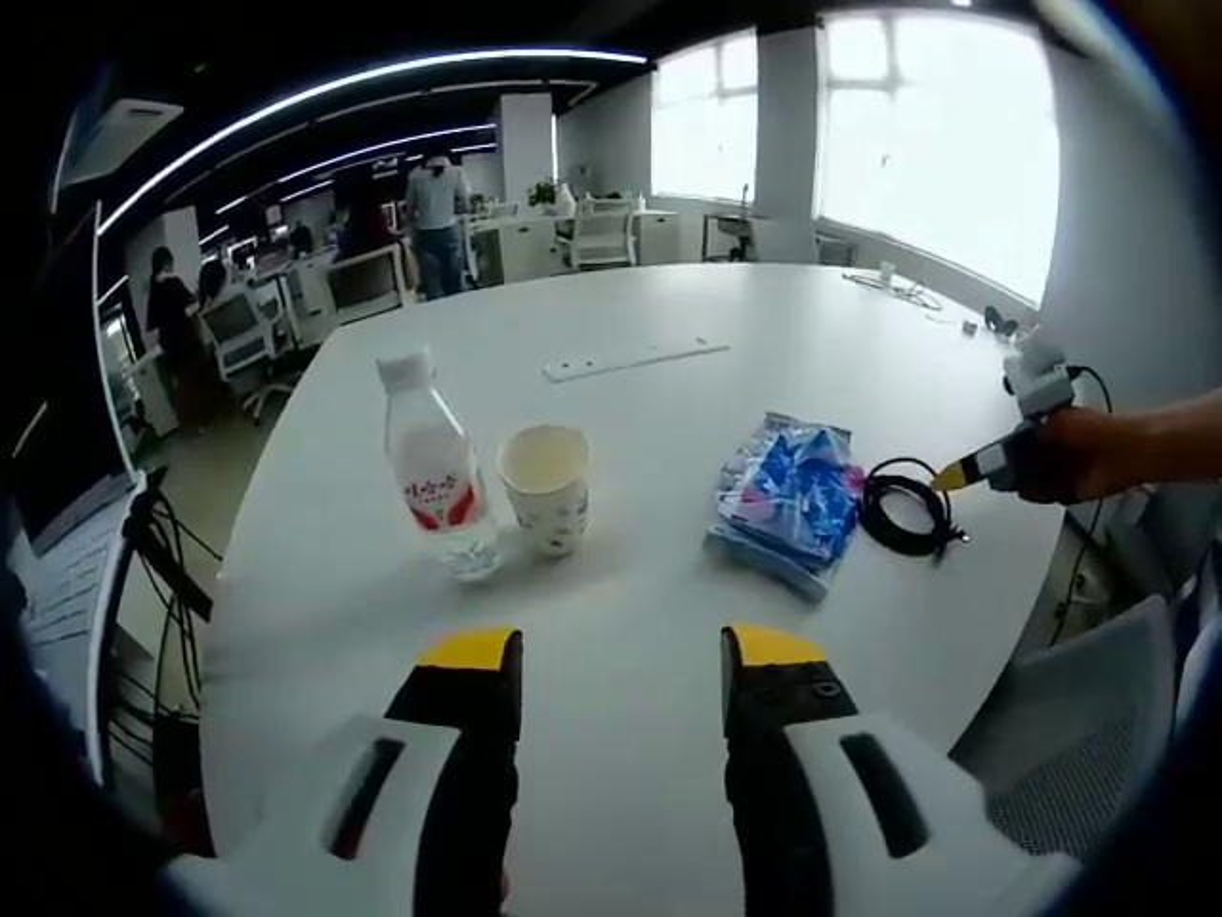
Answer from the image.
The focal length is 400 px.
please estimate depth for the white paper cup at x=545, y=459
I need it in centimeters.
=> 29.8 centimeters.
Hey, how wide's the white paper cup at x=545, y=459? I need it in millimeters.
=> 53 millimeters.
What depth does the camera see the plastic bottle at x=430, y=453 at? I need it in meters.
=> 0.208 meters.
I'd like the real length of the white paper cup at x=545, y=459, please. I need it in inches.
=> 3.7 inches.
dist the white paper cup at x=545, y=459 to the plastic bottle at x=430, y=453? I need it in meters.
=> 0.103 meters.
